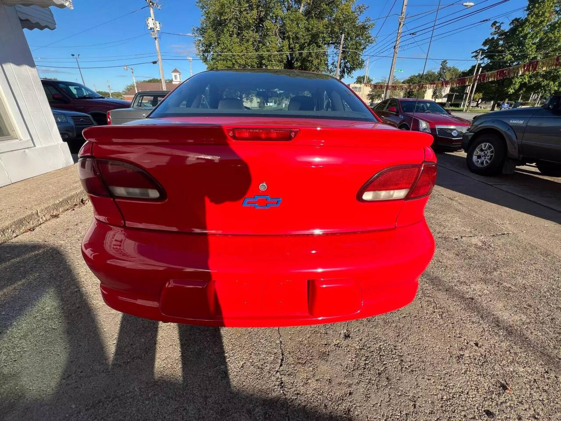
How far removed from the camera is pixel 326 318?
4.09ft

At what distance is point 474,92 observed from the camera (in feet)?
156

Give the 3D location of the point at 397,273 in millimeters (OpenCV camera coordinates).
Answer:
(556, 299, 1285)

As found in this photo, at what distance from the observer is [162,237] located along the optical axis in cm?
121

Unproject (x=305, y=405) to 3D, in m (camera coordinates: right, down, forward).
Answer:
(0.12, 0.96, 1.32)

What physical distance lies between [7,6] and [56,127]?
1752mm

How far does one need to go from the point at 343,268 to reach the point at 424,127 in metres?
7.15

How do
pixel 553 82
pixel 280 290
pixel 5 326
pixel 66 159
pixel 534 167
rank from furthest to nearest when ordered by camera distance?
pixel 553 82
pixel 534 167
pixel 66 159
pixel 5 326
pixel 280 290

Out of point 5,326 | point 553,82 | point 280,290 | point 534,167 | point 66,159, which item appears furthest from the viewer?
point 553,82

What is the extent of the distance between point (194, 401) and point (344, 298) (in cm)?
89

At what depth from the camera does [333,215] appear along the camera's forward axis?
1199mm

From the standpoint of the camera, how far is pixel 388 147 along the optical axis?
1197 millimetres

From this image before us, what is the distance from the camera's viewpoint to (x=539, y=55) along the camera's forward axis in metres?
29.8

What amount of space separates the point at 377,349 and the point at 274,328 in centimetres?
66

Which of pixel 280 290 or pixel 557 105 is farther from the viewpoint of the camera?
pixel 557 105

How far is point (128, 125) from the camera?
1.22 m

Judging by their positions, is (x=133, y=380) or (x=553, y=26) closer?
(x=133, y=380)

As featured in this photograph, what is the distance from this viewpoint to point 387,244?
1.28 meters

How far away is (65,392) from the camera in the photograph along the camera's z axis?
134cm

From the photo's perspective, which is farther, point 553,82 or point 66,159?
point 553,82

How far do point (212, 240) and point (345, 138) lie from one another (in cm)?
73

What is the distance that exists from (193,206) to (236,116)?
0.66m

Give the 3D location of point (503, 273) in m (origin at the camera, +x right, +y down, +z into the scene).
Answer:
(1.98, 0.56, 2.40)
